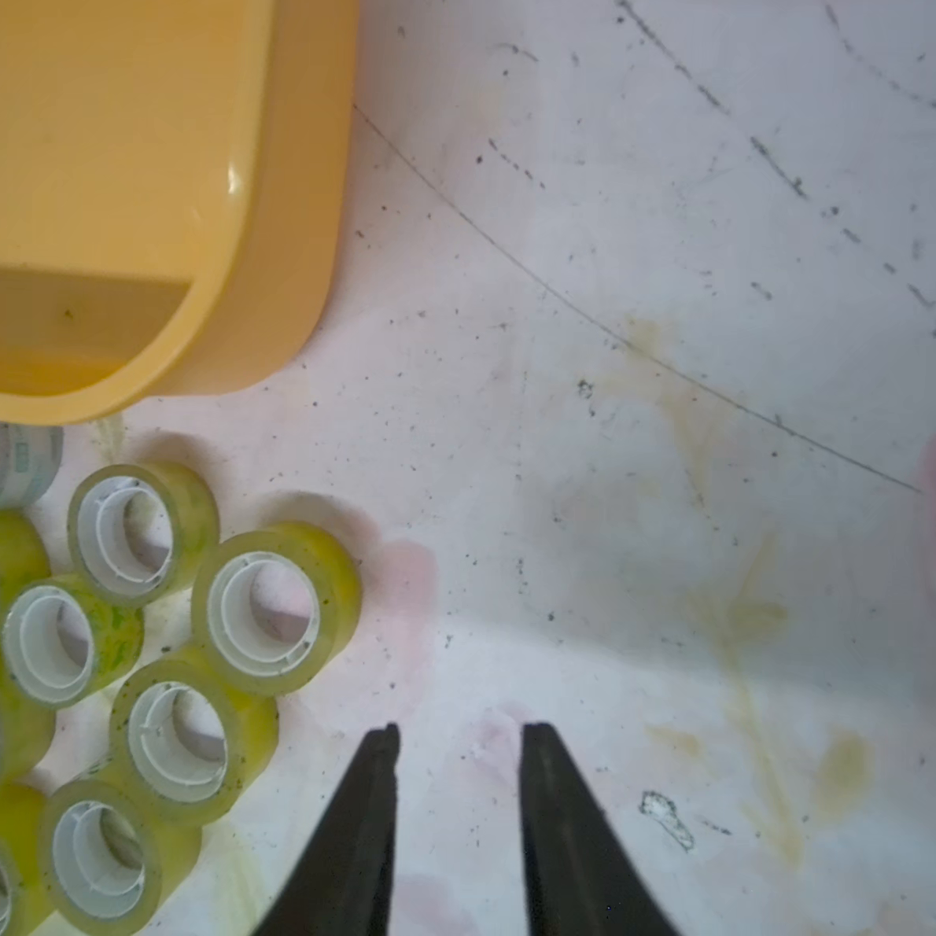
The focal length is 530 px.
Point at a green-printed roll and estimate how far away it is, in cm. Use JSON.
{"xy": [95, 658], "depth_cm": 16.9}
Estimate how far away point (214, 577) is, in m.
0.158
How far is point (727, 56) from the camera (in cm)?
14.3
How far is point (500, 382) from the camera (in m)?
0.156
